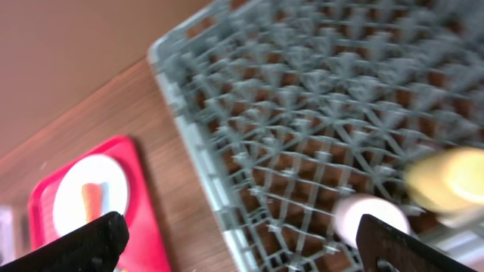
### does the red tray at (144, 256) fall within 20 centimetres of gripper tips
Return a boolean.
false

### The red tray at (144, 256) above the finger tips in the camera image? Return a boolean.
false

